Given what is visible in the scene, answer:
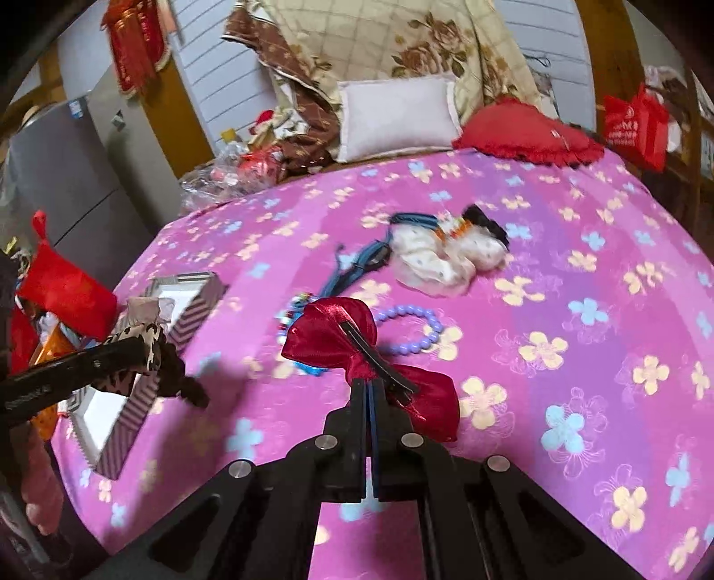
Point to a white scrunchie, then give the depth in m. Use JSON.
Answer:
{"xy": [446, 254], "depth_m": 0.259}

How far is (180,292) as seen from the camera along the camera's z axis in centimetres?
41.7

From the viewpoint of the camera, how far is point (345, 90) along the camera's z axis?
76.5 centimetres

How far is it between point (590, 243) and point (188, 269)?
69.8cm

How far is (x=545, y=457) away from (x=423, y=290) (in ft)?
0.619

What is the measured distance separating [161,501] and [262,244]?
413mm

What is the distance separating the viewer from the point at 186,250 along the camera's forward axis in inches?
23.13

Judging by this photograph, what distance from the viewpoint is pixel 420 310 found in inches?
9.67

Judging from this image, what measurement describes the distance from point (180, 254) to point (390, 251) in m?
0.570

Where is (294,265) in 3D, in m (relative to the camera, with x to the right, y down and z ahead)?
(-0.090, -0.070, 0.366)

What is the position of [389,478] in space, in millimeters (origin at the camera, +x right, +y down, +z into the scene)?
(8, 46, 68)

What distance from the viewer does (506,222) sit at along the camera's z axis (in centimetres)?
31.6

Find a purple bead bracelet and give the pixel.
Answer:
(413, 328)

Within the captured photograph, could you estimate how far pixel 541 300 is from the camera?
0.220m

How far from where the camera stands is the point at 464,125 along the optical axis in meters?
0.676

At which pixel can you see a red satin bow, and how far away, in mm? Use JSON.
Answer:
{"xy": [339, 333], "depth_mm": 145}

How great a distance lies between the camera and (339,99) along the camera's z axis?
30.70 inches

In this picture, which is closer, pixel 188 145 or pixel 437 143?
pixel 437 143

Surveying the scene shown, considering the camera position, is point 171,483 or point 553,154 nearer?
point 171,483

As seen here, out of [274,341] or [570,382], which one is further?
[274,341]
